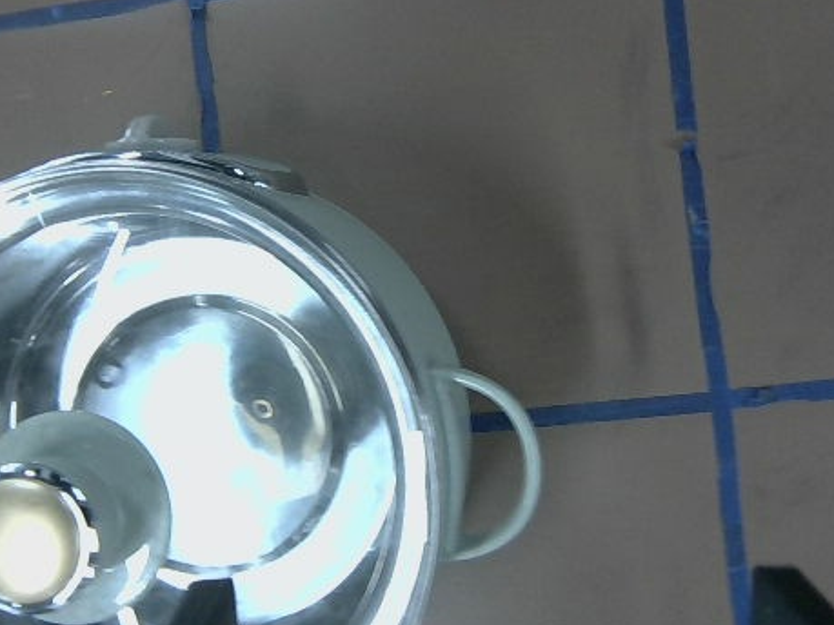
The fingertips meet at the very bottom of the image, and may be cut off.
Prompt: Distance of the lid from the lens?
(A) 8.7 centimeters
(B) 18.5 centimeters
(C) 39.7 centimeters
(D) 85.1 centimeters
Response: C

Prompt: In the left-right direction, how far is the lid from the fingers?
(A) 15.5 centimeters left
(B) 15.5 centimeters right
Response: A

